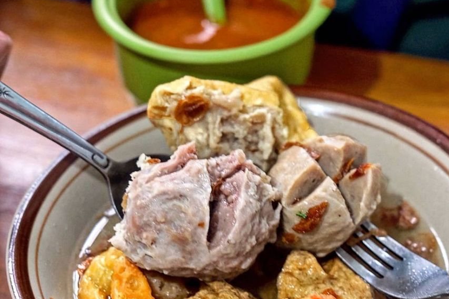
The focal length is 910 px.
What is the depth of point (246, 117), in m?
0.37
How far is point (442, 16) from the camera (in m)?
0.55
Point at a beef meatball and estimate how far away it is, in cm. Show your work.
Location: (197, 216)
Edge pixels: (116, 226), (279, 204)
Span in pixels = √((279 − 116)² + (226 − 204)²) = 164 px
Actual span ≈ 6.2 cm
Distance from the camera = focal length × actual span / span in pixels = 910 × 6.2 / 164 = 34.4 cm
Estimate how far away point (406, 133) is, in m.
0.39
